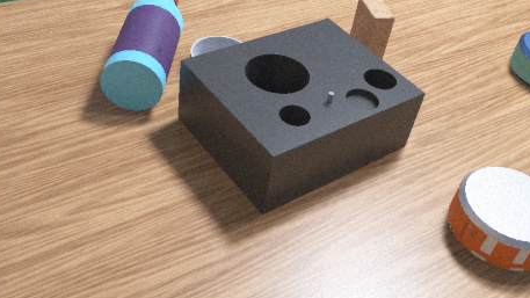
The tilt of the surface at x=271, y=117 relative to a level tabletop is 1°.
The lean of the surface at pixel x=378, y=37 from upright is 0°.
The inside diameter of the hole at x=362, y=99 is 2.8 cm.
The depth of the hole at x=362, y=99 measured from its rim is 0.7 cm.
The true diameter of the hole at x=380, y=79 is 2.9 cm.
